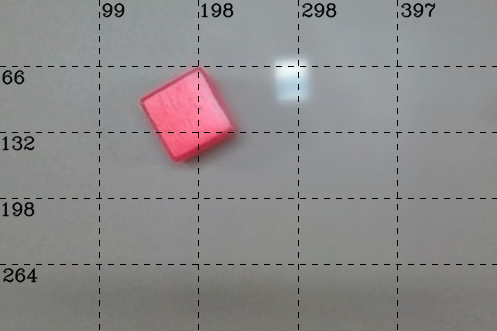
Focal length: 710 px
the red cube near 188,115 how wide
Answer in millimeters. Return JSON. {"estimate_mm": 50}
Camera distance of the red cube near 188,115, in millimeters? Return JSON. {"estimate_mm": 486}
